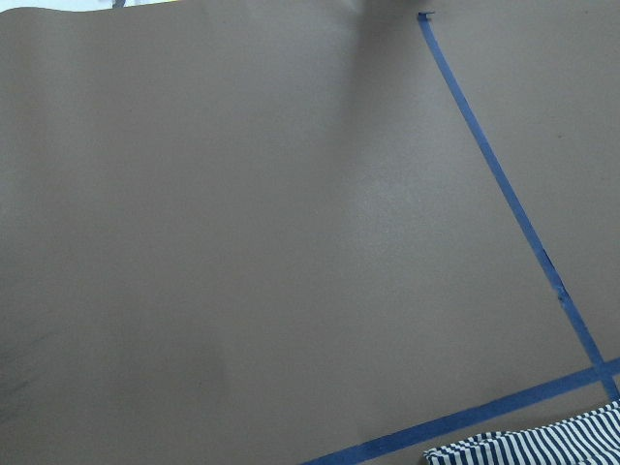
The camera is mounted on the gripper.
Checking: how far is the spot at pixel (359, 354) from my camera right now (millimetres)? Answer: 300 mm.
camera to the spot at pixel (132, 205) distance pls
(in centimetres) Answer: 32.8 cm.
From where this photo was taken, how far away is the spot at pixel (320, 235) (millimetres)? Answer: 332 mm.
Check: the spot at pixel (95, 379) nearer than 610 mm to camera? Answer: Yes.
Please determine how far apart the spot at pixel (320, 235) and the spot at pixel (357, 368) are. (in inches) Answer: 3.8 in.
